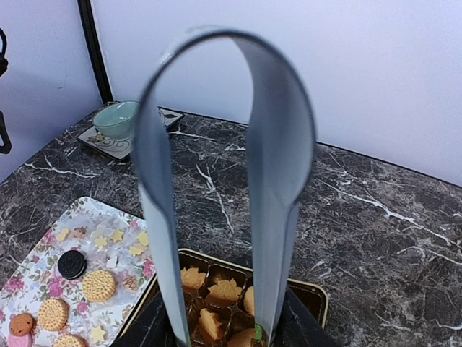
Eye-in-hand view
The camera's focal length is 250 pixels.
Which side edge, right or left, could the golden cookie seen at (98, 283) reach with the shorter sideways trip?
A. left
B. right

A.

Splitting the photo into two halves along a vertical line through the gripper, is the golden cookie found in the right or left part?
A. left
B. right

A.

